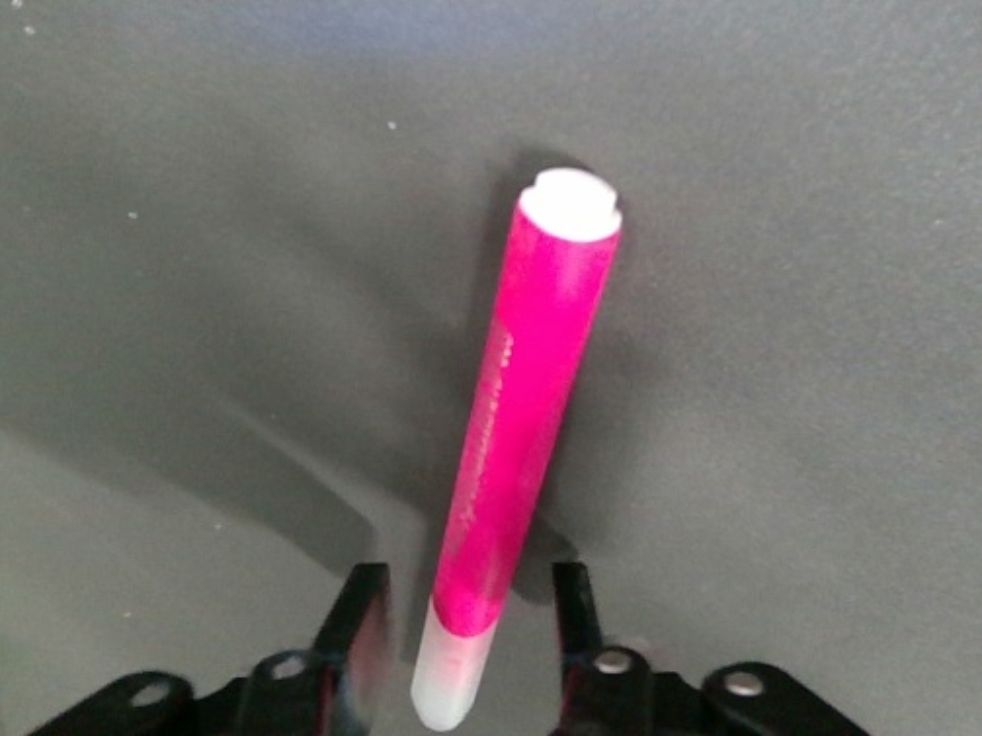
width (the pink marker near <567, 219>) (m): 0.015
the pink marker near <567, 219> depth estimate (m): 0.108
